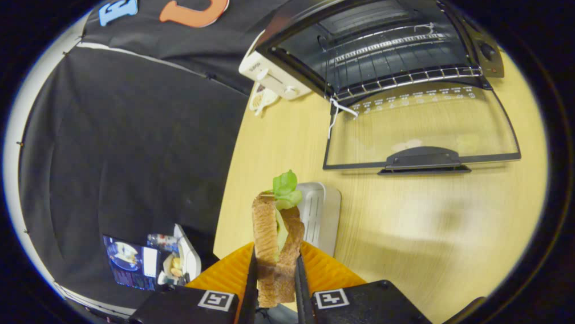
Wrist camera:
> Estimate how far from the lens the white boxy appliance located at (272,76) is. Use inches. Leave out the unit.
14.2
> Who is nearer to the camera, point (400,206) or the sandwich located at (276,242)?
sandwich located at (276,242)
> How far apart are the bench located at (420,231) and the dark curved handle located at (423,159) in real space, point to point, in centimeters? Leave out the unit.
10.3
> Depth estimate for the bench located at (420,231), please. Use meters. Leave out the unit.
0.176
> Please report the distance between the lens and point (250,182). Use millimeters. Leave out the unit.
462
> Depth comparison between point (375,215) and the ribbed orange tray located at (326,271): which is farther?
point (375,215)
